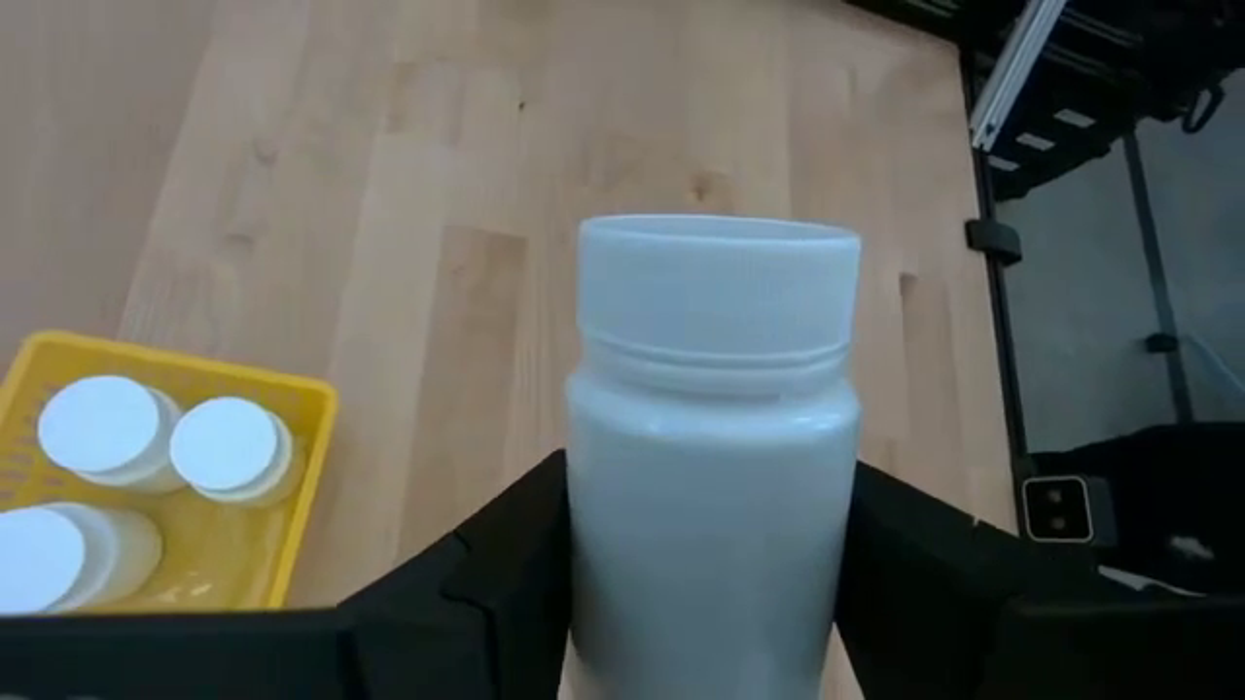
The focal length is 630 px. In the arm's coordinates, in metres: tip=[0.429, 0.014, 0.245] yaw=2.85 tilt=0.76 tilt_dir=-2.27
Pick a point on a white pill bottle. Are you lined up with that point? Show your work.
White pill bottle: at (714, 457)
Spot straight below the gripper: (686, 466)
Offset right in the image: about -0.013 m (measured in the arm's xy plane; from this camera angle, the point appears right of the landing spot)
Offset up in the image: about -0.005 m
Image right, in the arm's axes = (cos(yaw), sin(yaw)) = (cos(2.85), sin(2.85)) = (-0.958, 0.287)
Image up, in the arm's axes = (-sin(yaw), cos(yaw)) = (-0.287, -0.958)
Move = offset right * image right + offset up * image up = -0.013 * (-0.958, 0.287) + (-0.005) * (-0.287, -0.958) = (0.014, 0.001) m
New position = tip + move = (0.429, 0.014) + (0.014, 0.001) = (0.443, 0.015) m
Length of the move = sqrt(0.014^2 + 0.001^2) = 0.014 m
Lined up (within 0.02 m)? 0.014 < 0.02, so yes
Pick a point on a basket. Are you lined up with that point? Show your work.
Basket: at (158, 489)
Spot straight below the gripper: (686, 466)
Offset right in the image: about -0.144 m
Offset up in the image: about 0.016 m (measured in the arm's xy plane; from this camera angle, the point appears below the landing spot)
Image right, in the arm's axes = (cos(yaw), sin(yaw)) = (cos(2.85), sin(2.85)) = (-0.958, 0.287)
Image up, in the arm's axes = (-sin(yaw), cos(yaw)) = (-0.287, -0.958)
Move = offset right * image right + offset up * image up = -0.144 * (-0.958, 0.287) + 0.016 * (-0.287, -0.958) = (0.133, -0.057) m
New position = tip + move = (0.429, 0.014) + (0.133, -0.057) = (0.562, -0.043) m
Length of the move = sqrt(0.133^2 + (-0.057)^2) = 0.145 m
Lined up (within 0.02 m)? 0.145 >= 0.02, so no
